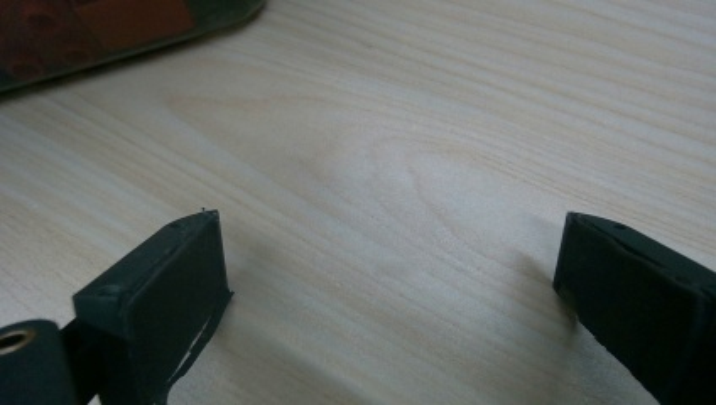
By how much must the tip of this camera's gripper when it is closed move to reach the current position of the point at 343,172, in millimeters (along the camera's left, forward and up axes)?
(13, 4, 16)

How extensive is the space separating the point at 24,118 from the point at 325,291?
123mm

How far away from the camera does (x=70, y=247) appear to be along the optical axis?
0.105m

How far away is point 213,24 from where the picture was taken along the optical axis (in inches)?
5.45

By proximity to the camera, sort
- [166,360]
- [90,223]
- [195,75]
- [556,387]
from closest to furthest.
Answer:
[166,360] < [556,387] < [90,223] < [195,75]

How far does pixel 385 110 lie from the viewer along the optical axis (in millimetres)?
128

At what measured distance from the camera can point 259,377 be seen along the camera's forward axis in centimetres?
8.9

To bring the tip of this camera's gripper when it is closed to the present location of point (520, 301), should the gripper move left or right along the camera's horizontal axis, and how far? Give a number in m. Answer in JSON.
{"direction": "right", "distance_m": 0.035}

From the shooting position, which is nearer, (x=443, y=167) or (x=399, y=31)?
(x=443, y=167)

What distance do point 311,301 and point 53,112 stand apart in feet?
0.379

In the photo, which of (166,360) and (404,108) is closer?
(166,360)

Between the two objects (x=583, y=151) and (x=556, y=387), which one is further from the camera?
(x=583, y=151)

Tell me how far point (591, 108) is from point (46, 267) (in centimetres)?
17.9

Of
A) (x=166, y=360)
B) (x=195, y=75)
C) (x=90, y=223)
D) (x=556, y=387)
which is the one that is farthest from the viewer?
(x=195, y=75)

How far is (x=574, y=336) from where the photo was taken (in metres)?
0.093

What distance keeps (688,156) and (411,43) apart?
4.02 inches

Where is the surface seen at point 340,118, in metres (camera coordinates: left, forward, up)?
(0.006, 0.126, 0.029)

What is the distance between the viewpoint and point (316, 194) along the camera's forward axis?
11.3 centimetres

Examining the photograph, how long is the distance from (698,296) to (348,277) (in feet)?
0.233

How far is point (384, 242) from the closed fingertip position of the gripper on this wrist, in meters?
0.009

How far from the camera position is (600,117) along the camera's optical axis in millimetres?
126

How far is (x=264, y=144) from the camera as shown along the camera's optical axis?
0.122 m

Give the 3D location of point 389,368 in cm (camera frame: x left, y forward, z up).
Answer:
(-0.8, 9.0, -4.1)

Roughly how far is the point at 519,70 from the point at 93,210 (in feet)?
0.500

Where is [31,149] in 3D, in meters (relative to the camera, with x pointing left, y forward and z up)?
(0.108, 0.121, 0.018)

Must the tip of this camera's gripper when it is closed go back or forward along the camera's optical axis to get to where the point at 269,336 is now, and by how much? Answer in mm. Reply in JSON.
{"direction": "back", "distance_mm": 19}

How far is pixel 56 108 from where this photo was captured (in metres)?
0.129
